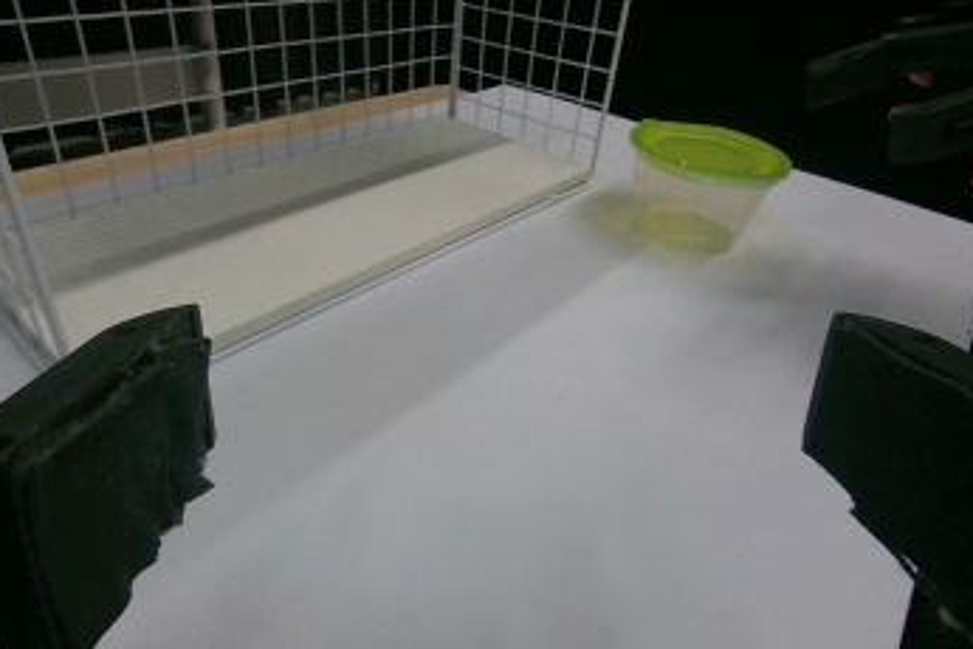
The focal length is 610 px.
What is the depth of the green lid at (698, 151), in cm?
40.5
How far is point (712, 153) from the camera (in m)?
0.427
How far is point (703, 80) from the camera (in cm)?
73.5
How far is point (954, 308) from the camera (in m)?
0.386
